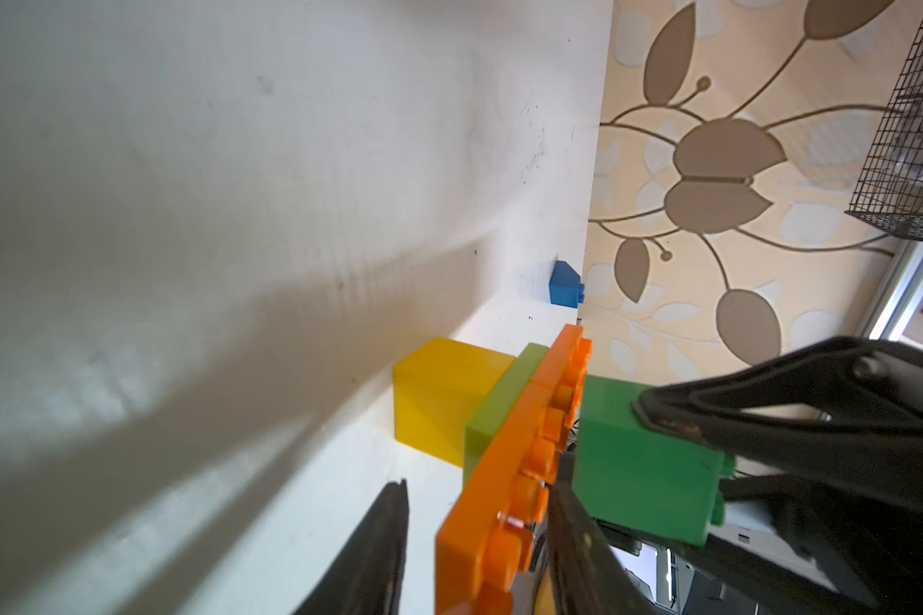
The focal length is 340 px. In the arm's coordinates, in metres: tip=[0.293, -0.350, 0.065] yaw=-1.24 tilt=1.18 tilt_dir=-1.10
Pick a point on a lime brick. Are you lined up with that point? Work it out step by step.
Lime brick: pixel (494, 406)
Going straight down, the gripper lands at: (348, 453)
Error right in the image ≈ 0.021 m
Error up in the image ≈ 0.015 m
Image right, in the arm's axes = (cos(yaw), sin(yaw)) = (cos(-1.24), sin(-1.24)) = (0.325, -0.946)
Image up, in the arm's axes = (-sin(yaw), cos(yaw)) = (0.946, 0.325)
Move = error right · image right + error up · image up = 0.021 · (0.325, -0.946) + 0.015 · (0.946, 0.325) = (0.021, -0.015) m
New position = tip + move = (0.293, -0.350) + (0.021, -0.015) = (0.314, -0.365) m
Distance to move = √(0.021² + (-0.015)²) = 0.026 m
Lined up (within 0.02 m)? 0.026 ≥ 0.02, so no
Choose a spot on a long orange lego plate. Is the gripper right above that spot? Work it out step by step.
Long orange lego plate: pixel (499, 480)
Going straight down, the gripper lands at: (348, 453)
Error right in the image ≈ -0.008 m (measured parallel to the ground, though from here the point appears right of the landing spot)
Error up in the image ≈ 0.017 m (measured parallel to the ground, though from here the point appears below the landing spot)
Image right, in the arm's axes = (cos(yaw), sin(yaw)) = (cos(-1.24), sin(-1.24)) = (0.325, -0.946)
Image up, in the arm's axes = (-sin(yaw), cos(yaw)) = (0.946, 0.325)
Move = error right · image right + error up · image up = -0.008 · (0.325, -0.946) + 0.017 · (0.946, 0.325) = (0.013, 0.013) m
New position = tip + move = (0.293, -0.350) + (0.013, 0.013) = (0.306, -0.337) m
Distance to move = √(0.013² + 0.013²) = 0.018 m
Lined up (within 0.02 m)? 0.018 < 0.02, so yes
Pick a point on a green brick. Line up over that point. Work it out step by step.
Green brick: pixel (643, 467)
Going straight down, the gripper lands at: (348, 453)
Error right in the image ≈ 0.027 m
Error up in the image ≈ 0.004 m
Image right, in the arm's axes = (cos(yaw), sin(yaw)) = (cos(-1.24), sin(-1.24)) = (0.325, -0.946)
Image up, in the arm's axes = (-sin(yaw), cos(yaw)) = (0.946, 0.325)
Move = error right · image right + error up · image up = 0.027 · (0.325, -0.946) + 0.004 · (0.946, 0.325) = (0.013, -0.024) m
New position = tip + move = (0.293, -0.350) + (0.013, -0.024) = (0.306, -0.374) m
Distance to move = √(0.013² + (-0.024)²) = 0.027 m
Lined up before moving (within 0.02 m)? 0.027 ≥ 0.02, so no
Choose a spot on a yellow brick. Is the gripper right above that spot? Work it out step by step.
Yellow brick: pixel (440, 398)
Going straight down, the gripper lands at: (348, 453)
Error right in the image ≈ 0.025 m
Error up in the image ≈ 0.011 m
Image right, in the arm's axes = (cos(yaw), sin(yaw)) = (cos(-1.24), sin(-1.24)) = (0.325, -0.946)
Image up, in the arm's axes = (-sin(yaw), cos(yaw)) = (0.946, 0.325)
Move = error right · image right + error up · image up = 0.025 · (0.325, -0.946) + 0.011 · (0.946, 0.325) = (0.019, -0.020) m
New position = tip + move = (0.293, -0.350) + (0.019, -0.020) = (0.312, -0.370) m
Distance to move = √(0.019² + (-0.020)²) = 0.028 m
Lined up (within 0.02 m)? 0.028 ≥ 0.02, so no
